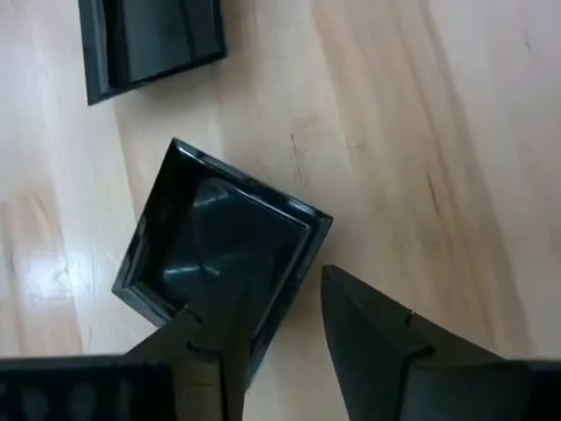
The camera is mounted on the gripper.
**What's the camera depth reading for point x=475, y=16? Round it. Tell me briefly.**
4 inches from the camera.

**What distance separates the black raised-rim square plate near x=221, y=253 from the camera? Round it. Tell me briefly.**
5 inches from the camera.

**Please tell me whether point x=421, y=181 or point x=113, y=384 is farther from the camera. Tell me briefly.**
Looks like point x=421, y=181.

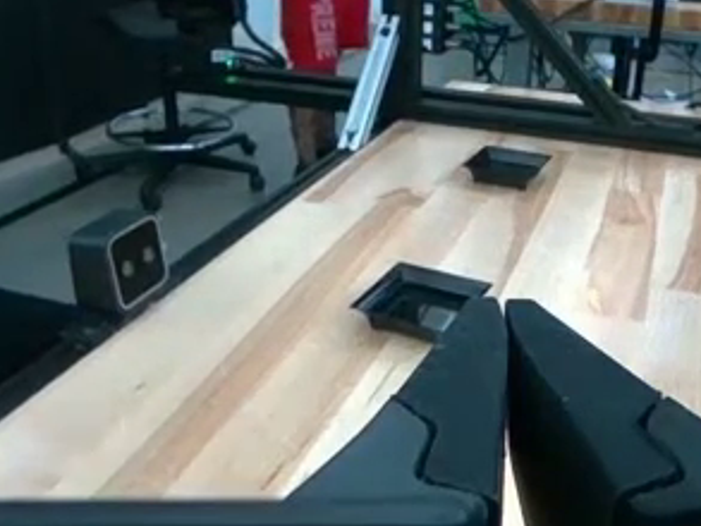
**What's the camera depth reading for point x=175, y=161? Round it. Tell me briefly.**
143 inches from the camera.

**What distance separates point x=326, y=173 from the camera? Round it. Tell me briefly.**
27 inches from the camera.

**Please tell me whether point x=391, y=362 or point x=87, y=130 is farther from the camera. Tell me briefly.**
Looks like point x=87, y=130.

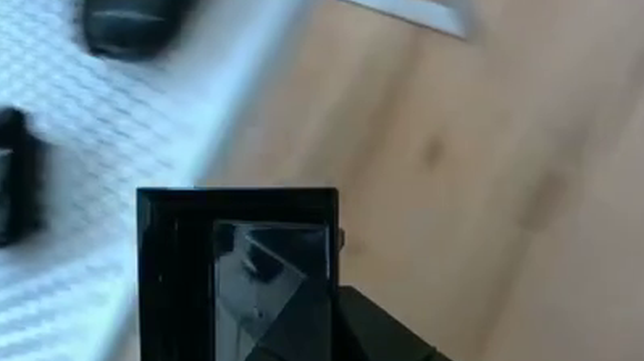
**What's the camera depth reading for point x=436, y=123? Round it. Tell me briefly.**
13 inches from the camera.

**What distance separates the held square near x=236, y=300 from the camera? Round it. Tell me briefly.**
5 inches from the camera.

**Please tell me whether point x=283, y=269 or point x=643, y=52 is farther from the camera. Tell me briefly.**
Looks like point x=643, y=52.

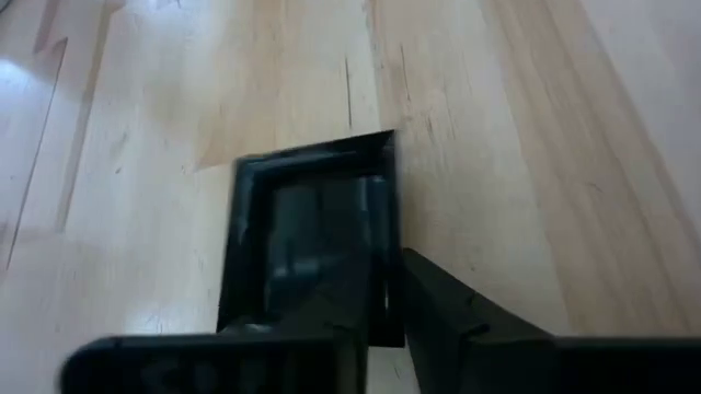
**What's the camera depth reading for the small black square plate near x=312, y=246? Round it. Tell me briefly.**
4 inches from the camera.

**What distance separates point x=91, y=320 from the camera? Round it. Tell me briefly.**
6 inches from the camera.

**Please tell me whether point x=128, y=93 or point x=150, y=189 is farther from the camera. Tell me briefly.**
Looks like point x=128, y=93.

